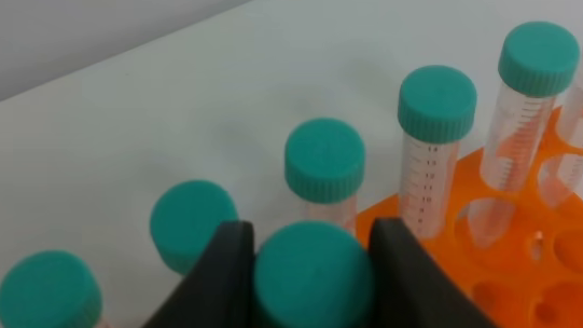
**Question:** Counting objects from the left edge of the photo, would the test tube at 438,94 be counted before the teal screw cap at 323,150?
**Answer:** no

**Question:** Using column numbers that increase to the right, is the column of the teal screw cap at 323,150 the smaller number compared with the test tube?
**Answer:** yes

